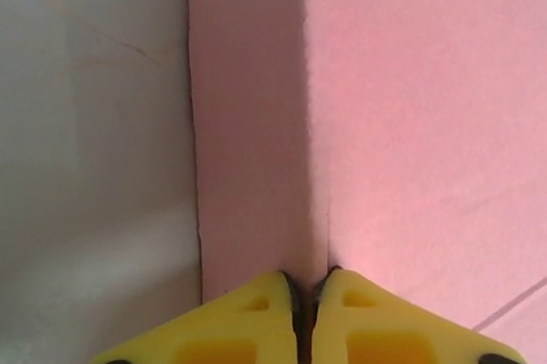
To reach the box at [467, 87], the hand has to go right.
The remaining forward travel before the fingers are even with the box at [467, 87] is 0.04 metres.
